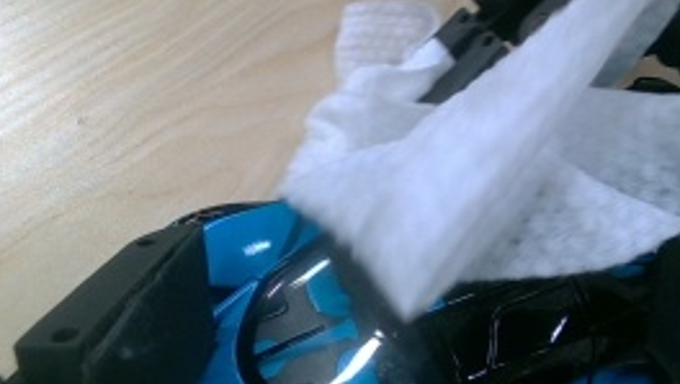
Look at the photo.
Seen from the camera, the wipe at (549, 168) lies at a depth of 9 cm.
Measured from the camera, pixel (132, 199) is 15 cm away.
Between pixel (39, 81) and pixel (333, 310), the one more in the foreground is pixel (333, 310).
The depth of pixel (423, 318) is 9 cm.
